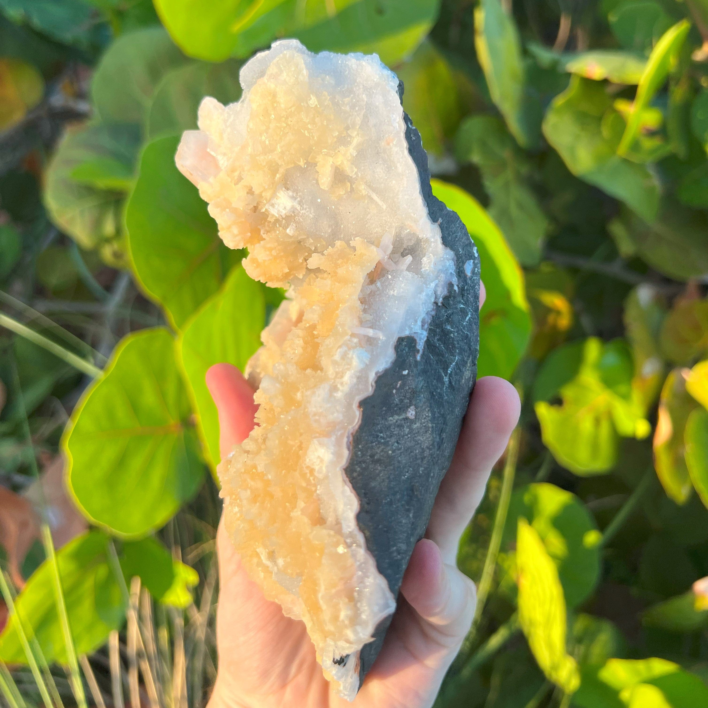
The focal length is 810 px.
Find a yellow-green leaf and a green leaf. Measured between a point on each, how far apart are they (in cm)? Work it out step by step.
Yellow-green leaf: at (543, 609), depth ~ 33.7 cm
Green leaf: at (134, 440), depth ~ 35.1 cm
Difference in the image plane ~ 18.8 cm
Depth difference = 35.1 - 33.7 = 1.4 cm
Distance = sqrt(difference in the image plane**2 + depth difference**2) = sqrt(18.8**2 + 1.4**2) = 18.9 cm
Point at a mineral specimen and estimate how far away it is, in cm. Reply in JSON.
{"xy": [340, 338], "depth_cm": 23.0}
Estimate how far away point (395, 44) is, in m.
0.344
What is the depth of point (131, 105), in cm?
40.3
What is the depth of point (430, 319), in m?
0.240
